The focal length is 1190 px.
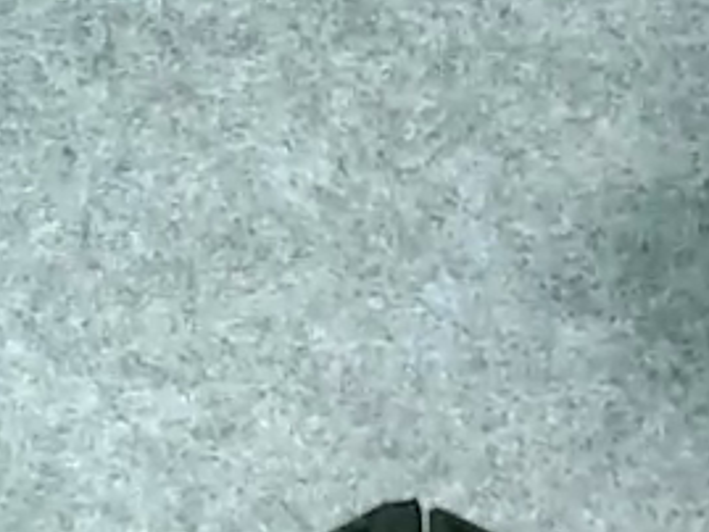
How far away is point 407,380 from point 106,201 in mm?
56

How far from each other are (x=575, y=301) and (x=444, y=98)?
3.7 cm

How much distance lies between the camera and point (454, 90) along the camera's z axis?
0.180 m

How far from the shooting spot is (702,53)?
0.171m

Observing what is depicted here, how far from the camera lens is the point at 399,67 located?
0.182 m

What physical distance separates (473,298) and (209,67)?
54mm

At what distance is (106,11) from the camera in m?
0.192

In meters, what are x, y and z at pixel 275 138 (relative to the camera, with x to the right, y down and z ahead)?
(-0.012, -0.020, 0.188)

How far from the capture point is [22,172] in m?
0.198

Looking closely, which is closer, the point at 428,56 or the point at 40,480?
the point at 428,56

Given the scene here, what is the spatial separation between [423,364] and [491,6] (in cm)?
5.5

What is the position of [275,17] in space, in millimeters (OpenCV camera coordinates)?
(-12, -38, 186)

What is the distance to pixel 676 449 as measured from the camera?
0.581 feet

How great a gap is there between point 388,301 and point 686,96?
55 mm

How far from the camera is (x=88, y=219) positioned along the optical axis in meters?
0.197

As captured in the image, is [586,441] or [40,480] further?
[40,480]

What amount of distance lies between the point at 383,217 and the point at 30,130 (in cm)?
5.8

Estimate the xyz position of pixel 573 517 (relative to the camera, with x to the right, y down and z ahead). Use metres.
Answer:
(0.034, 0.039, 0.182)

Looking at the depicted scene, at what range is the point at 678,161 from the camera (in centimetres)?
17.3

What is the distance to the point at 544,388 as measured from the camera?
0.594 feet
